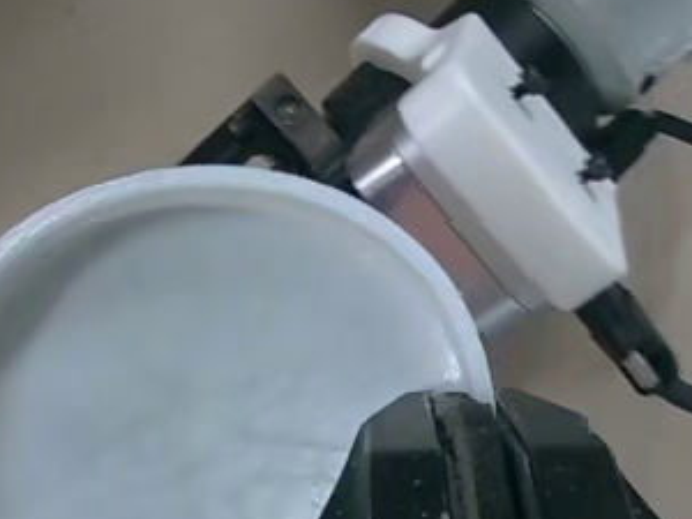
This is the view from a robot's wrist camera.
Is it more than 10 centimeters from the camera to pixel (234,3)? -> Yes.
